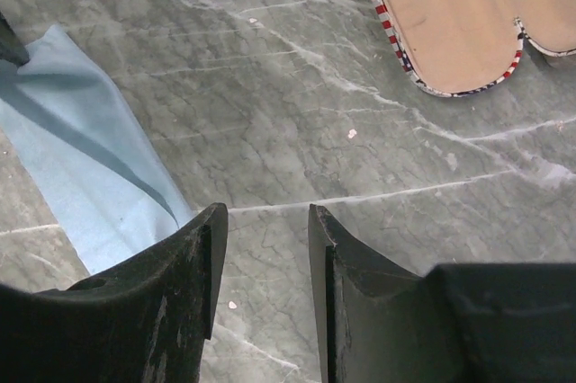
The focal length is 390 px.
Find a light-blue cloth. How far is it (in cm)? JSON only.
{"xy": [91, 162], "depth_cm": 20.3}
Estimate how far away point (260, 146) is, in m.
0.20
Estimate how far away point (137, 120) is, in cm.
20.4
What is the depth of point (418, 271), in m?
0.20
